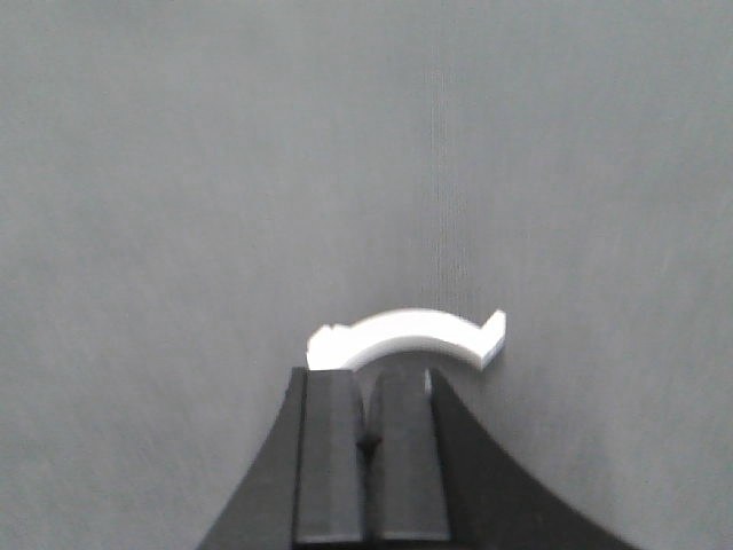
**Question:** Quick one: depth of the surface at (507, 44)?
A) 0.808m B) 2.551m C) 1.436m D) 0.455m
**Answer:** D)

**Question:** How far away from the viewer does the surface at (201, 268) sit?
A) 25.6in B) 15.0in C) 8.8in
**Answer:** B)

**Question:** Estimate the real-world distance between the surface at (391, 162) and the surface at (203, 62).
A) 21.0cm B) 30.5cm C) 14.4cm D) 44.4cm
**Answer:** A)

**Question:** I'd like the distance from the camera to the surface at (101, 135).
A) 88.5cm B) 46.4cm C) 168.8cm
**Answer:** B)

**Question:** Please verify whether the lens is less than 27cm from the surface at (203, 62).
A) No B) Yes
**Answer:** A)

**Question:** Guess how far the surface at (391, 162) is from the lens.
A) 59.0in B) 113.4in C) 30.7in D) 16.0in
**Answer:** D)

